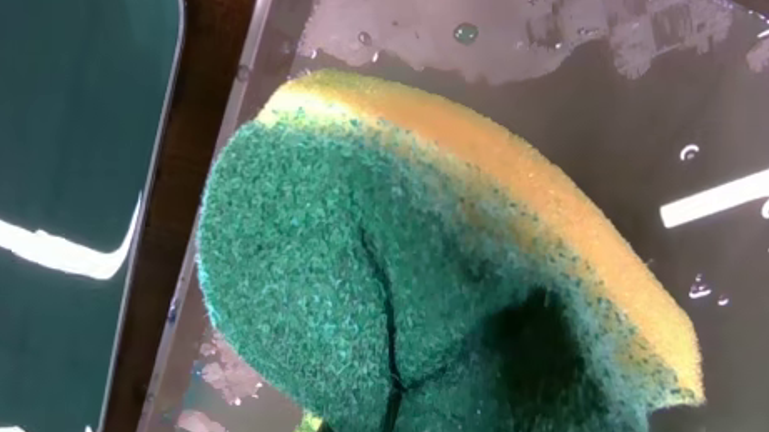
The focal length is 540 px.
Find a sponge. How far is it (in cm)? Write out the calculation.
Pixel: (419, 301)
Opposite edges: (336, 431), (551, 164)
Size in the image = √((551 − 336)² + (431 − 164)²) = 343 px
True size ≈ 5.0 cm
Depth = focal length × true size ÷ size in the image = 540 × 5.0 ÷ 343 = 7.9 cm
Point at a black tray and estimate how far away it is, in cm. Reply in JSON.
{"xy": [4, 184], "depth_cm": 16.7}
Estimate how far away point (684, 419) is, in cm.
23.8
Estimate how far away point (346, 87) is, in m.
0.077
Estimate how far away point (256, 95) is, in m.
0.157
